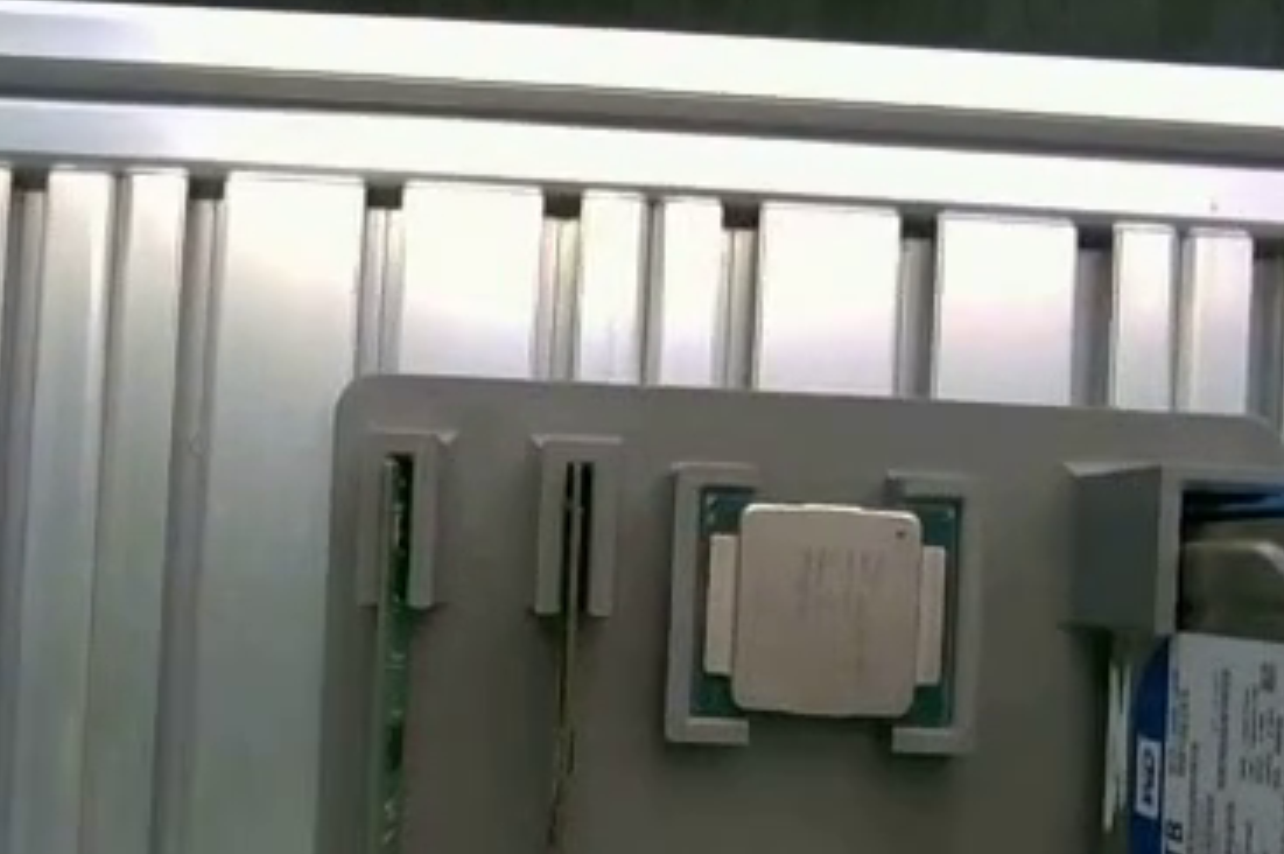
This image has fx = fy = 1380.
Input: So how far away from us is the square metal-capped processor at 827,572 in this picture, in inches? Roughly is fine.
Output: roughly 11in
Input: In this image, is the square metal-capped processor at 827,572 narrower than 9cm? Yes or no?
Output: yes
